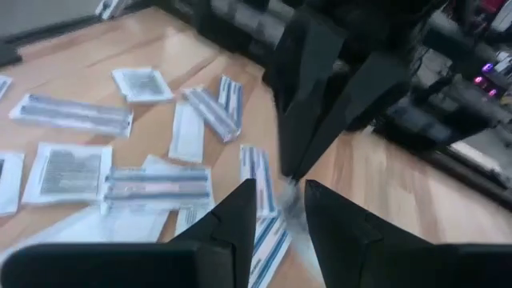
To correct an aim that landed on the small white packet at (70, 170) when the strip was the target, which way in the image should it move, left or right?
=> Right.
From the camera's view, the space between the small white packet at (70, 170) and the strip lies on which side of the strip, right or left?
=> Left.
